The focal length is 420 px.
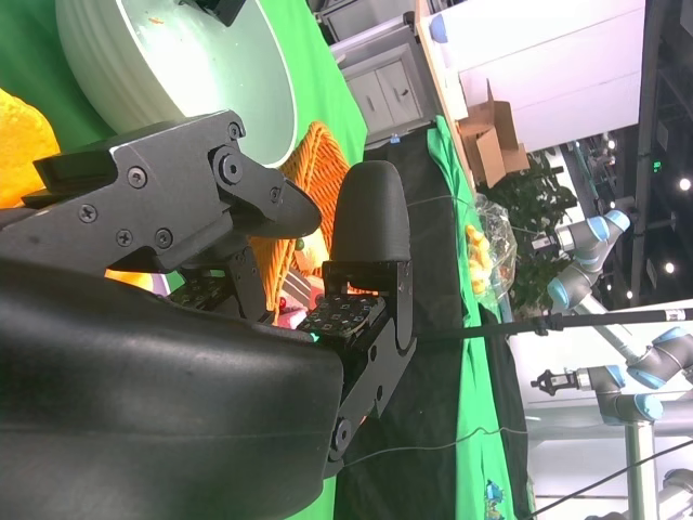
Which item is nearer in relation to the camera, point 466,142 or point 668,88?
point 466,142

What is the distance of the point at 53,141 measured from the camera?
0.203 metres

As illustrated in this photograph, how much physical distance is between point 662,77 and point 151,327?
5305 millimetres

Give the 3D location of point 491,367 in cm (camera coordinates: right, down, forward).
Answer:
(37.1, 29.0, 111.8)

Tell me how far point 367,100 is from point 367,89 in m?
0.060

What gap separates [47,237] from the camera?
0.243 feet

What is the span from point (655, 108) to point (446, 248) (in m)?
4.493

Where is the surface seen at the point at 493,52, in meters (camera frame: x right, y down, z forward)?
(0.807, -1.175, 2.381)

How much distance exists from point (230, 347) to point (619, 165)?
5648 millimetres

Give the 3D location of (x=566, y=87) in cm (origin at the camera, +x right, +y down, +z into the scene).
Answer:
(130.0, -103.7, 252.2)

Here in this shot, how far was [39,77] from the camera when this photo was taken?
10.53 inches

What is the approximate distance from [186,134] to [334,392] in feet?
0.232

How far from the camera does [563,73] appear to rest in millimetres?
2455

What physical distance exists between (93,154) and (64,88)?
256 mm

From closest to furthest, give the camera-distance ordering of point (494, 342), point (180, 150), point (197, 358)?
1. point (197, 358)
2. point (180, 150)
3. point (494, 342)

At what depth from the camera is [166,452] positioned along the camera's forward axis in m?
0.067

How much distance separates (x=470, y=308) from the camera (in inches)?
42.26

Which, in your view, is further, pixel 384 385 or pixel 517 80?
pixel 517 80

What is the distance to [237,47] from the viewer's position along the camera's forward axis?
385 mm

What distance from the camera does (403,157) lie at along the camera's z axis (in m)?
1.385

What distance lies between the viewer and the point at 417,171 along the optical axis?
1.333 meters

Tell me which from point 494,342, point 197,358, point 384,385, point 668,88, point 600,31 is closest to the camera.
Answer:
point 197,358
